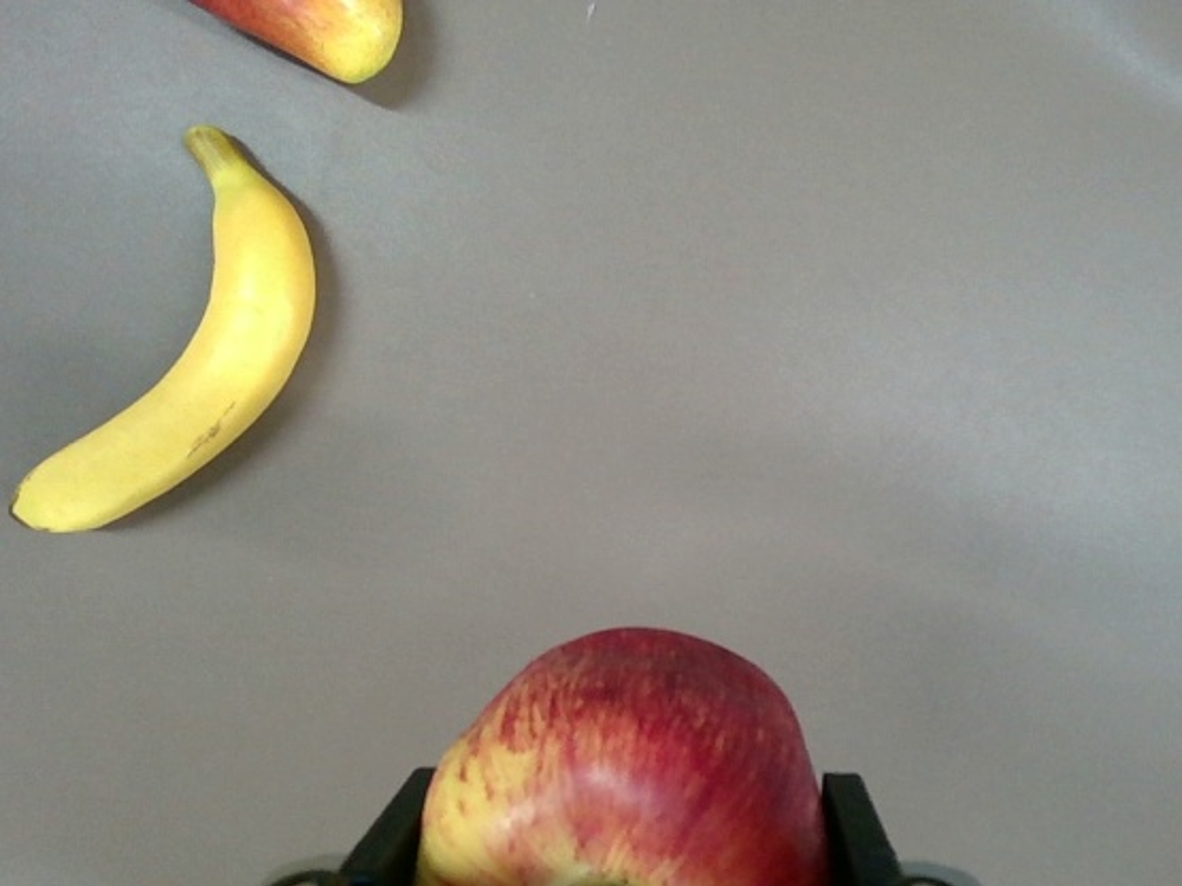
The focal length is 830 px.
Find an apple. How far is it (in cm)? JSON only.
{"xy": [622, 861], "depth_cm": 11.9}
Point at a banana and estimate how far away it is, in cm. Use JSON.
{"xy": [239, 361], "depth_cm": 33.9}
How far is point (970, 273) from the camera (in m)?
0.396
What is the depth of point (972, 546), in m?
0.429
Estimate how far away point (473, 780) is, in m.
0.125
